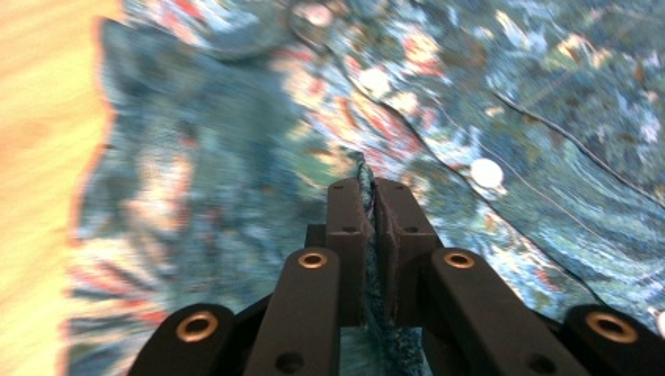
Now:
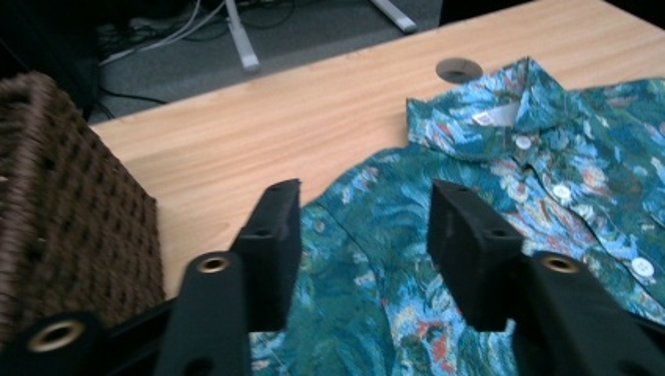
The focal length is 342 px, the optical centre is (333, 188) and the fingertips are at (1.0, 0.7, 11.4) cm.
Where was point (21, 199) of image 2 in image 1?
out of view
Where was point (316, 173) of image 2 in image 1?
out of view
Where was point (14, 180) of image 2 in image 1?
out of view
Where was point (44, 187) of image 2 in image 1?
out of view
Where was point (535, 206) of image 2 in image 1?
[334, 109]
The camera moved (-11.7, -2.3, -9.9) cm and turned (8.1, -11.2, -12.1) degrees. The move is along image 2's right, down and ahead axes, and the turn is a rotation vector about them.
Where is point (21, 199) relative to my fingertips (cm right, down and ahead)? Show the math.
In image 1: out of view, so can't triangulate
Estimated depth ~ 13.4 cm
Right of the camera ~ -12.4 cm
Down from the camera ~ 0.4 cm
From the fingertips = (right, down, depth) - fingertips = (-12.4, 0.4, 13.4) - (1.0, 0.7, 11.4) = (-13.4, -0.3, 2.0) cm
Would the fingertips close on that exact spot? no
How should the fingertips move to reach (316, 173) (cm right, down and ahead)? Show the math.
In image 1: out of view, so can't triangulate
Estimated depth ~ 29.3 cm
Right of the camera = (x - centre x) * depth / focal length = (316 - 333) * 29.3 / 342 = -1.5 cm
Down from the camera = (y - centre y) * depth / focal length = (173 - 188) * 29.3 / 342 = -1.3 cm
From the fingertips = (right, down, depth) - fingertips = (-1.5, -1.3, 29.3) - (1.0, 0.7, 11.4) = (-2.5, -2.0, 17.9) cm
Would the fingertips close on that exact spot? no
